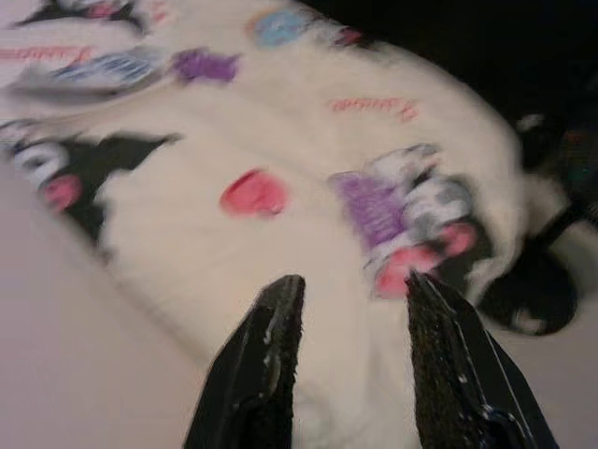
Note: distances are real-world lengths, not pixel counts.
Operator: How far is the spot at pixel (381, 156) from the spot at pixel (515, 375)?
Robot: 18.9in
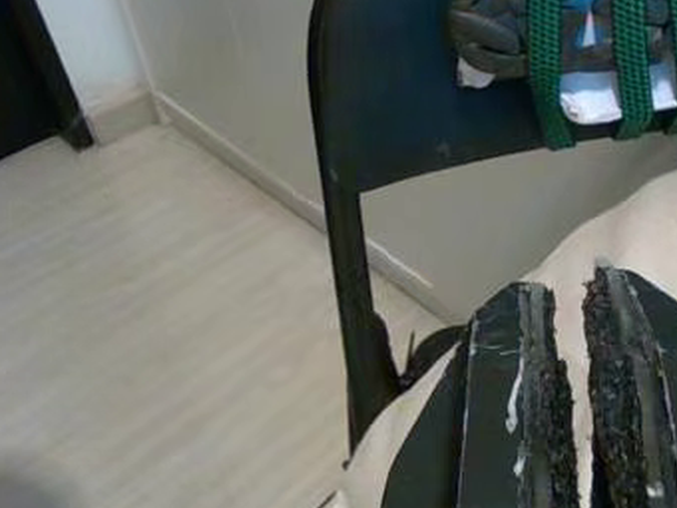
Operator: How far is the spot at pixel (389, 98) from the spot at pixel (538, 451)?
Robot: 14.9in
